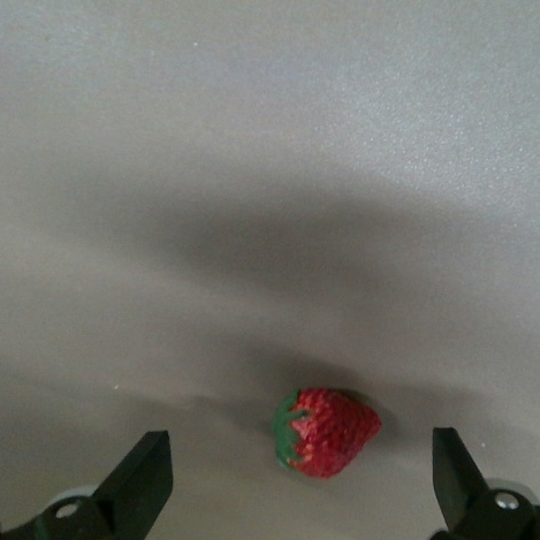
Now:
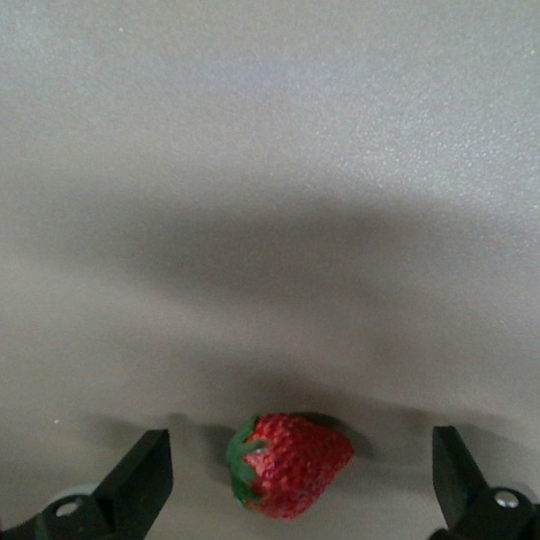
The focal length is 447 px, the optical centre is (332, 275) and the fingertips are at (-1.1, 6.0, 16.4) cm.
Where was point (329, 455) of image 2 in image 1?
[362, 425]
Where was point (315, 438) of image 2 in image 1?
[350, 410]
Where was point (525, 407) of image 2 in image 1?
[533, 392]
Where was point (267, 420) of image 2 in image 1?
[309, 393]
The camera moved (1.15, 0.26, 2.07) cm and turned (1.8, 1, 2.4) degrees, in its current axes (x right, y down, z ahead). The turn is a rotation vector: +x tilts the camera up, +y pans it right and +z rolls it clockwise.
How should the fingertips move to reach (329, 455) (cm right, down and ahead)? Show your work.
Match in image 1: (362, 425)
Lens distortion: small
Corrected for the turn = (362, 425) rotated by (-1.8, -1, -2.4) degrees = (361, 439)
Disparity in x = 361 − 329 = 32 px
Pixels from centre = 361 − 332 = 29 px
Depth = (focal length × move right − pixels from centre × move ahead) ÷ disparity = (447 × 1.15 − 29 × 2.07) ÷ 32 = (514.05 − 60.03) ÷ 32 = 454.02 ÷ 32 = 14.2 cm
Right of the camera = (x − centre x) × depth ÷ focal length = (329 − 332) × 14.2 ÷ 447 = -0.1 cm
Down from the camera = (y − centre y) × depth ÷ focal length = (455 − 275) × 14.2 ÷ 447 = 5.7 cm
From the fingertips = (right, down, depth) − fingertips = (-0.1, 5.7, 14.2) − (-1.1, 6.0, 16.4) = (1.0, -0.3, -2.2) cm
Would the fingertips close on that exact spot? yes
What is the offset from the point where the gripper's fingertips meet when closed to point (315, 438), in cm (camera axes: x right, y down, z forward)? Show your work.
Match in image 1: (350, 410)
Lens distortion: small
Corrected for the turn = (350, 410) rotated by (-1.8, -1, -2.4) degrees = (348, 425)
Disparity in x = 348 − 315 = 33 px
Pixels from centre = 348 − 332 = 16 px
Depth = (focal length × move right − pixels from centre × move ahead) ÷ disparity = (447 × 1.15 − 16 × 2.07) ÷ 33 = (514.05 − 33.12) ÷ 33 = 480.93 ÷ 33 = 14.6 cm
Right of the camera = (x − centre x) × depth ÷ focal length = (315 − 332) × 14.6 ÷ 447 = -0.6 cm
Down from the camera = (y − centre y) × depth ÷ focal length = (438 − 275) × 14.6 ÷ 447 = 5.3 cm
From the fingertips = (right, down, depth) − fingertips = (-0.6, 5.3, 14.6) − (-1.1, 6.0, 16.4) = (0.5, -0.7, -1.8) cm
Would the fingertips close on that exact spot? yes
